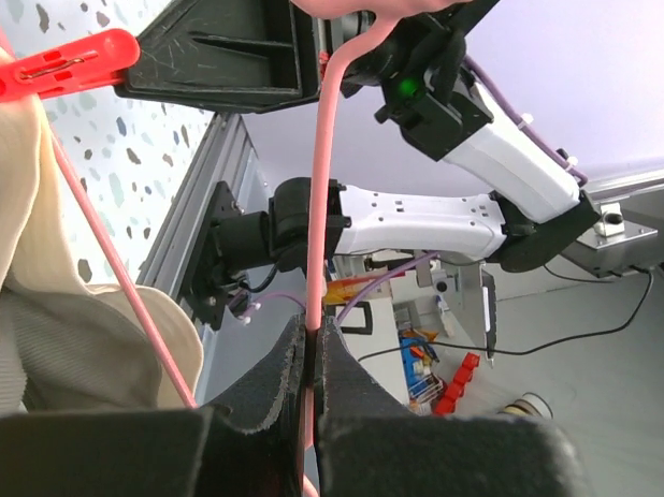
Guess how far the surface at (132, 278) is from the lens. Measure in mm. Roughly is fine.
330 mm
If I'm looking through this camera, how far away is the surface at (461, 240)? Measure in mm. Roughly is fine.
475 mm
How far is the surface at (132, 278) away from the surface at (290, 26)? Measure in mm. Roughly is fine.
230 mm
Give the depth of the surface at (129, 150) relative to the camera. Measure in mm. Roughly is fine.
360 mm
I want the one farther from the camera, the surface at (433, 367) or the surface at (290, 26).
The surface at (433, 367)
